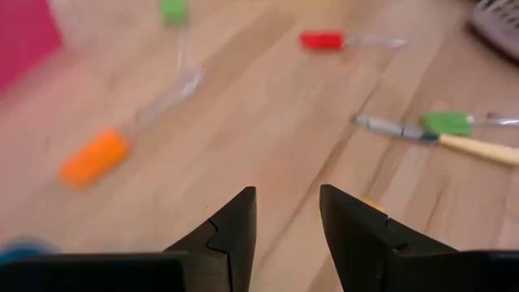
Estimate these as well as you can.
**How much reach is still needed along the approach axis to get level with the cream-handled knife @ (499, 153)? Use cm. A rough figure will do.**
I'd say 19 centimetres.

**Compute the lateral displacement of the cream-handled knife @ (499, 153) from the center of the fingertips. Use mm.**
Probably 269 millimetres right.

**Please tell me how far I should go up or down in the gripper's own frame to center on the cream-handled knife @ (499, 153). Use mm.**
It's 54 millimetres down in the gripper's frame.

